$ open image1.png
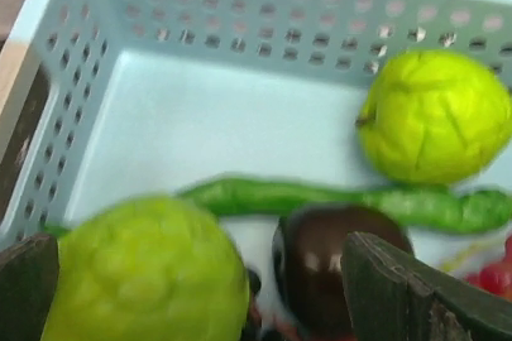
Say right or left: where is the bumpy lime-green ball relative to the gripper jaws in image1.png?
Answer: Left
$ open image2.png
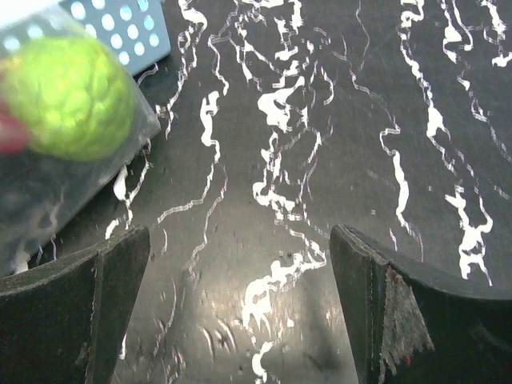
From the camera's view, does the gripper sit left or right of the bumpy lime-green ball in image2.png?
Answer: Right
